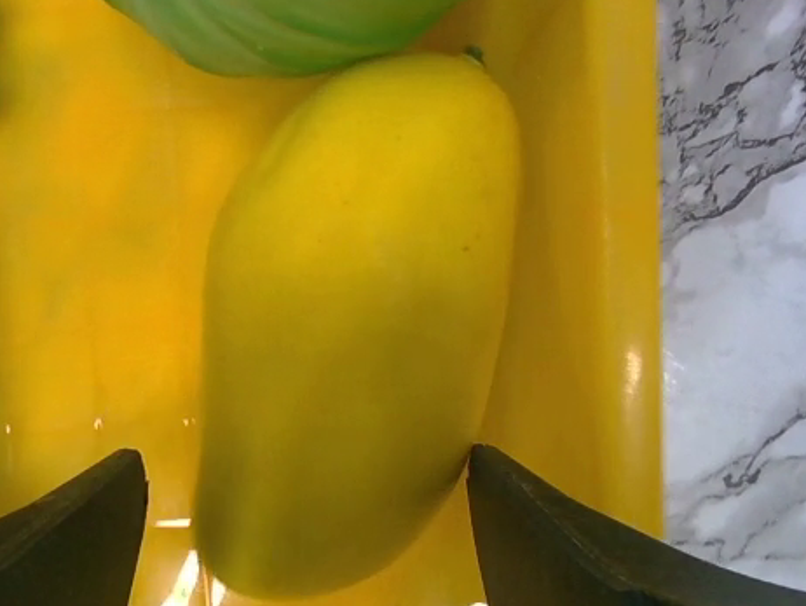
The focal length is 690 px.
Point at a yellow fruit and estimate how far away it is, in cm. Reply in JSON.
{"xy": [355, 303], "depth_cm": 10.4}
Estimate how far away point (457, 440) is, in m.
0.128
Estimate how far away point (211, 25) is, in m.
0.118
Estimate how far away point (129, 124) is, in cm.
17.6
